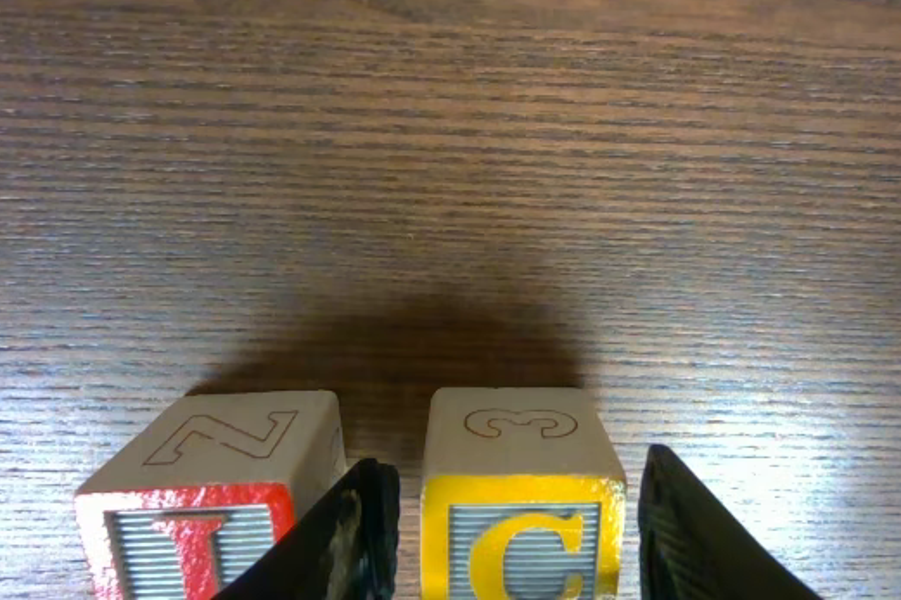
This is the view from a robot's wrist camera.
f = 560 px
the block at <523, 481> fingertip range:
0.017 meters
